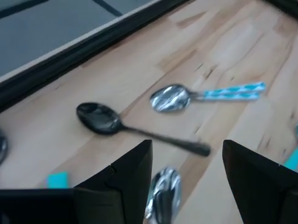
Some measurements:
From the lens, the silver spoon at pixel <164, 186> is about 21.0 cm away.
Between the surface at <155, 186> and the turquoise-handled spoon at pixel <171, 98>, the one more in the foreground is the surface at <155, 186>.
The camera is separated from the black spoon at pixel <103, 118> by 24.1 cm.
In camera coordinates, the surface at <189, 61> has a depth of 33.9 cm.
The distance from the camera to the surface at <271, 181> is 6.0 cm.
